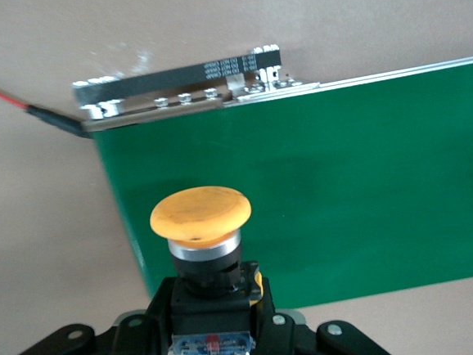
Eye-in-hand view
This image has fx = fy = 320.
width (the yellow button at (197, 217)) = 3.8 centimetres
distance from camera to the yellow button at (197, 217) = 11.9 centimetres
